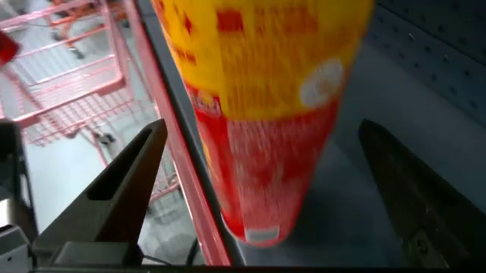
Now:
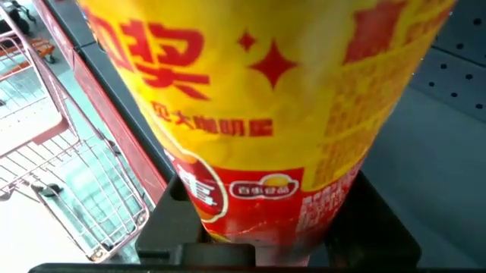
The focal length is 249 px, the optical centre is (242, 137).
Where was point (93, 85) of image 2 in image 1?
[146, 51]
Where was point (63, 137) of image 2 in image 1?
[120, 94]
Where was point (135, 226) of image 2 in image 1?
[167, 185]
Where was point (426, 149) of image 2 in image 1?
[437, 165]
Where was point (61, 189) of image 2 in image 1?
[114, 140]
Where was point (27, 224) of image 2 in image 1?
[84, 162]
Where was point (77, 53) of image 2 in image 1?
[140, 21]
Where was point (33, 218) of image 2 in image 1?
[89, 158]
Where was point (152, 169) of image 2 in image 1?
[176, 129]
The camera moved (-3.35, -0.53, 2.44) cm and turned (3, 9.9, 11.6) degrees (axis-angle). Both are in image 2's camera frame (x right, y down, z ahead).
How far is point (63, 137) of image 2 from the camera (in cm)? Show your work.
Same point in image 1: (120, 94)
Lens distortion: small
Without the rotation = (120, 94) rotated by (-3, -9.9, -11.6) degrees = (56, 136)
Parallax in x = 56 - 63 = -7 px, too small to triangulate
Depth ≈ 65.4 cm
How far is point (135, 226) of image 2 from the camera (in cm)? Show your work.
Same point in image 1: (167, 185)
Lens distortion: small
Without the rotation = (167, 185) rotated by (-3, -9.9, -11.6) degrees = (130, 222)
Parallax in x = 130 - 135 = -5 px, too small to triangulate
Depth ≈ 109.0 cm
